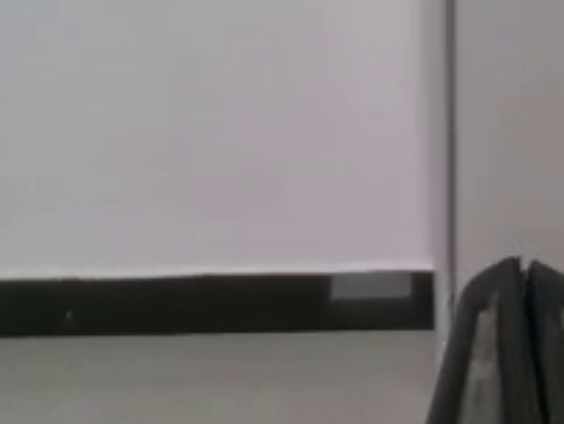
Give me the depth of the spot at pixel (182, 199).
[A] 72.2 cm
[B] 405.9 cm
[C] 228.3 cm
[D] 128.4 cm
[A]
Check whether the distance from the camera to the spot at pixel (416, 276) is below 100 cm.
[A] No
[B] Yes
[B]
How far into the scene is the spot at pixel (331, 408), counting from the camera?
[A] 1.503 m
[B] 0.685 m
[B]
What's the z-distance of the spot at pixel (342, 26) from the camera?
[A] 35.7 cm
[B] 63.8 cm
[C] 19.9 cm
[B]
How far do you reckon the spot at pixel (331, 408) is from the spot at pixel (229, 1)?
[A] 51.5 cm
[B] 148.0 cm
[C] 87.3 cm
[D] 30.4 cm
[D]
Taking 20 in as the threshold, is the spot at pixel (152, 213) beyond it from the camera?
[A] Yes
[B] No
[A]
